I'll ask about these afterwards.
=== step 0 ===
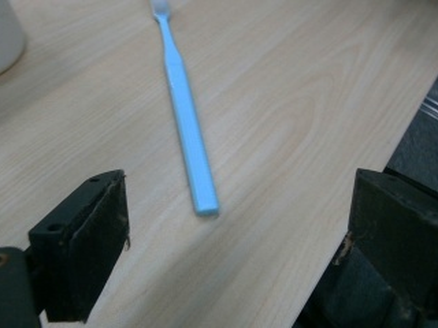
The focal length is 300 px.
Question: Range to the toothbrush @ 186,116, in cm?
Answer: 17.3 cm.

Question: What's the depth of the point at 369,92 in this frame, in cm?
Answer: 21.0 cm.

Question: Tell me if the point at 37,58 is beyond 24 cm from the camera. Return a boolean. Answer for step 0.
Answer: False

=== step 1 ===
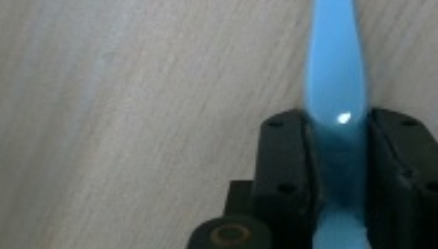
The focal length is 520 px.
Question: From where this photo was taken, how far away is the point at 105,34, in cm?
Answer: 10.9 cm.

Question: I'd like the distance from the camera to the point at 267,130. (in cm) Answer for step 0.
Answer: 18.3 cm.

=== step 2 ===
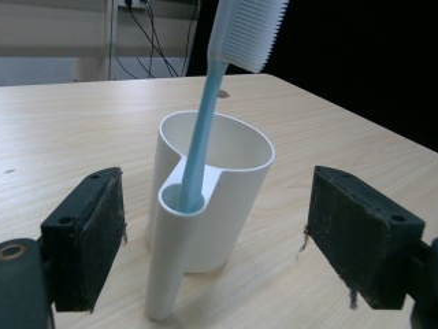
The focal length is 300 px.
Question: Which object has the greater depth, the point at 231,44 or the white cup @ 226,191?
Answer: The white cup @ 226,191.

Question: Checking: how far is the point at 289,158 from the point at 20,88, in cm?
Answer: 37.9 cm.

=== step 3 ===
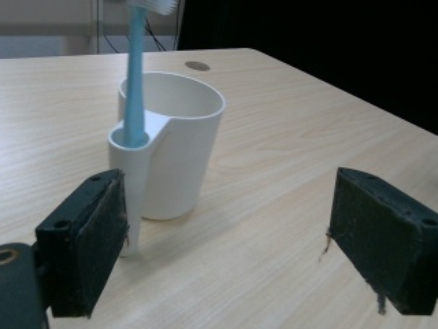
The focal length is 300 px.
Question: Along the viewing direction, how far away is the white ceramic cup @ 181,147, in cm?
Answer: 19.3 cm.

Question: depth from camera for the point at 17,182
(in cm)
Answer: 23.5 cm.

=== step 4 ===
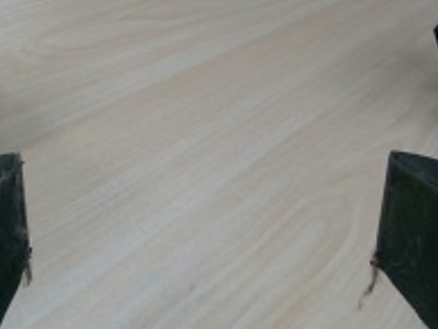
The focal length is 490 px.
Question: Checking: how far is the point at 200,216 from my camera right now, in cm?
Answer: 23.0 cm.

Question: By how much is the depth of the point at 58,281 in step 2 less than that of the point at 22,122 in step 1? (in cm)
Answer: 5.1 cm.

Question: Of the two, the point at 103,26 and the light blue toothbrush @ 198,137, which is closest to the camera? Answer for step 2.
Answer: The light blue toothbrush @ 198,137.

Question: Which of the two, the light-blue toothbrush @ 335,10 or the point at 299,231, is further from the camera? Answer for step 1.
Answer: The light-blue toothbrush @ 335,10.

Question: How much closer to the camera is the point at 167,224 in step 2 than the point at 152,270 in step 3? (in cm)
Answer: 7.6 cm.

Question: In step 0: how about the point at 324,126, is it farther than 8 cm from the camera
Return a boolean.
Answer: True

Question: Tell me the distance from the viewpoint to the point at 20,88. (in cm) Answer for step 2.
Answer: 38.5 cm.

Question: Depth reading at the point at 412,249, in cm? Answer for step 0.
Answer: 6.9 cm.

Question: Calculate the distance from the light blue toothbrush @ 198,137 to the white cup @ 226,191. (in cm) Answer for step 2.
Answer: 6.6 cm.

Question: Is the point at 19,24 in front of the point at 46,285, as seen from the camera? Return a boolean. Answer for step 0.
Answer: False

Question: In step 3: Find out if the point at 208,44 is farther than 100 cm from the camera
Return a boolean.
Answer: True

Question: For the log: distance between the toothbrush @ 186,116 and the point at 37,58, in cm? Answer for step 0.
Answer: 11.1 cm.

